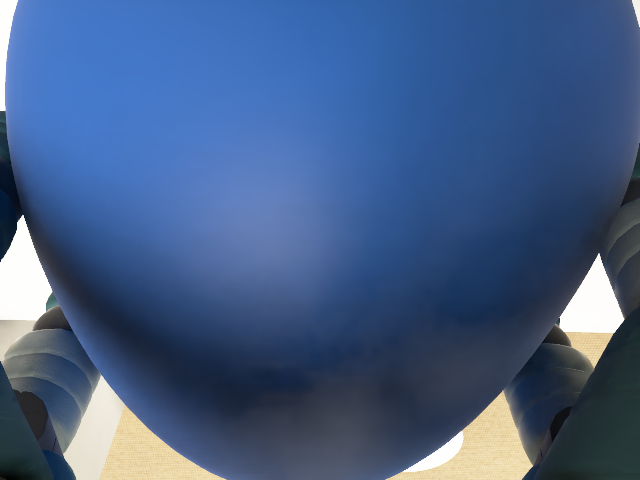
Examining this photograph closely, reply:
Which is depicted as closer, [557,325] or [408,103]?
[408,103]

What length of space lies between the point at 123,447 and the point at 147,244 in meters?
1.562

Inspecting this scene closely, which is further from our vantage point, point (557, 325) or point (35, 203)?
point (557, 325)

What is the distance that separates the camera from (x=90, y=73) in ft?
0.233

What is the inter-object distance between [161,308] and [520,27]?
0.057 meters

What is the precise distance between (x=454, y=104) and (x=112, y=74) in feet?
0.138

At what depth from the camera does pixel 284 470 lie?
82 millimetres

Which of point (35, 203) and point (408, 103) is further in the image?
point (35, 203)

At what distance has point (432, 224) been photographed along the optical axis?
6.3cm

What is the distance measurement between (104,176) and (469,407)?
6.1cm

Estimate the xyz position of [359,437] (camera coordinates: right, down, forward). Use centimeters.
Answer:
(0.5, 2.7, 7.5)

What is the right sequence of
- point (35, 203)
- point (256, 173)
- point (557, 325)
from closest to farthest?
point (256, 173)
point (35, 203)
point (557, 325)

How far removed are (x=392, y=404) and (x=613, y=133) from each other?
5.0 cm

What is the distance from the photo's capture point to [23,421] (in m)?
0.056

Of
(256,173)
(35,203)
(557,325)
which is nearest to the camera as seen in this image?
(256,173)

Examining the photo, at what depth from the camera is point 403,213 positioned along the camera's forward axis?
6.2cm

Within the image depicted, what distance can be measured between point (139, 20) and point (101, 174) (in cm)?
2.0

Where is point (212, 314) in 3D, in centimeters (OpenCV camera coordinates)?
(-1.3, 0.9, 6.6)

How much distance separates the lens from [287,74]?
0.202ft

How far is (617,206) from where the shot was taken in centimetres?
9.1

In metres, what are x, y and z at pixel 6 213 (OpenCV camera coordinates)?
(-0.051, -0.004, 0.090)

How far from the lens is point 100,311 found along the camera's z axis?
0.078 metres

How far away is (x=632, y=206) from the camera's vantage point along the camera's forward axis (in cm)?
9.1
